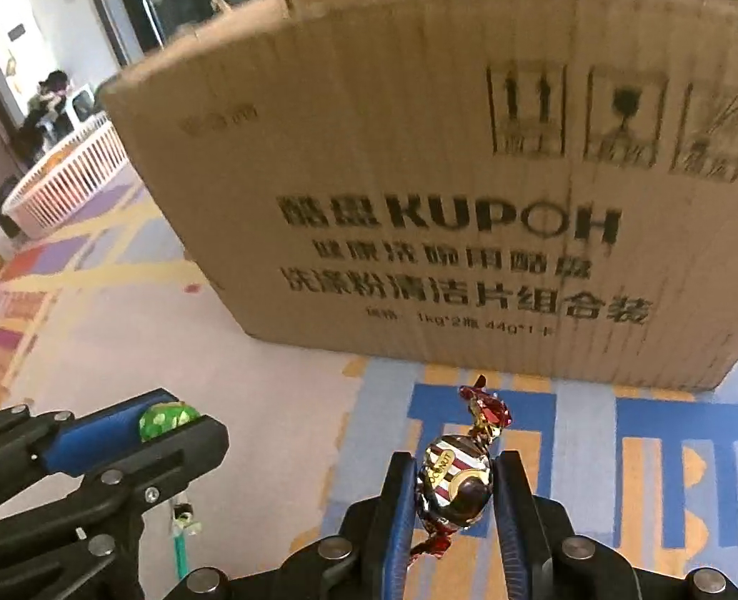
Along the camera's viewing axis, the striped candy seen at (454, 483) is 0.100 m out.
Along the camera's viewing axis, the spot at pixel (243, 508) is 0.174 m out.
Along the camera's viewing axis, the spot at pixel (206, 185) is 0.144 m out.
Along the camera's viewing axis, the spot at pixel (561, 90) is 0.079 m out.
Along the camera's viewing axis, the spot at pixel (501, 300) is 0.140 m out.
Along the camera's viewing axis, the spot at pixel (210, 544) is 0.166 m out.
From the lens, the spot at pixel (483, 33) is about 0.077 m away.
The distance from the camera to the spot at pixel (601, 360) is 0.146 m.
